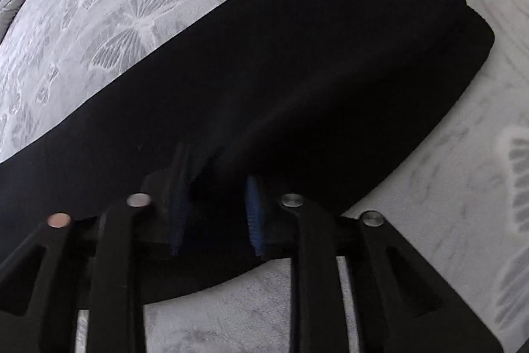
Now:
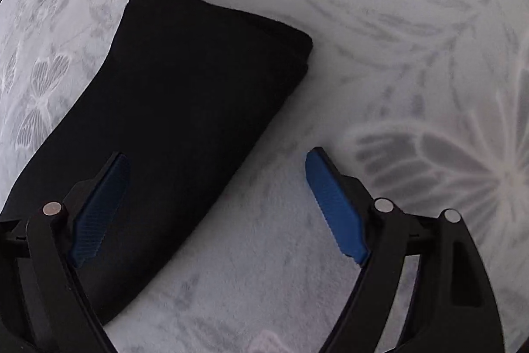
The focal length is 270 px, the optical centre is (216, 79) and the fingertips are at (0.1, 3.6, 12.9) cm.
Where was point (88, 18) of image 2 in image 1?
out of view
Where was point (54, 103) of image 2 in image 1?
[165, 27]
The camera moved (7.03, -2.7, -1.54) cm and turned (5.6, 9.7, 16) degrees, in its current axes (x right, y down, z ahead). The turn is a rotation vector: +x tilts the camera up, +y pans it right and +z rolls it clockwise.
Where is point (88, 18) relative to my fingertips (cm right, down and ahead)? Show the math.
In image 1: out of view, so can't triangulate
Depth by eye: about 24.6 cm
Right of the camera: about -12.9 cm
Down from the camera: about -6.1 cm
Offset = (right, down, depth) - fingertips = (-12.9, -6.1, 24.6) - (0.1, 3.6, 12.9) = (-13.0, -9.7, 11.7) cm
Is that point where the fingertips would close? no
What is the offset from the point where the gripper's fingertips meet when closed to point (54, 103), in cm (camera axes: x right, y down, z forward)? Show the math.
In image 1: (165, 27)
Lens distortion: too large to triangulate
Depth by eye: about 22.6 cm
Right of the camera: about -15.6 cm
Down from the camera: about 2.3 cm
Offset = (right, down, depth) - fingertips = (-15.6, 2.3, 22.6) - (0.1, 3.6, 12.9) = (-15.7, -1.3, 9.7) cm
Is that point where the fingertips would close? no
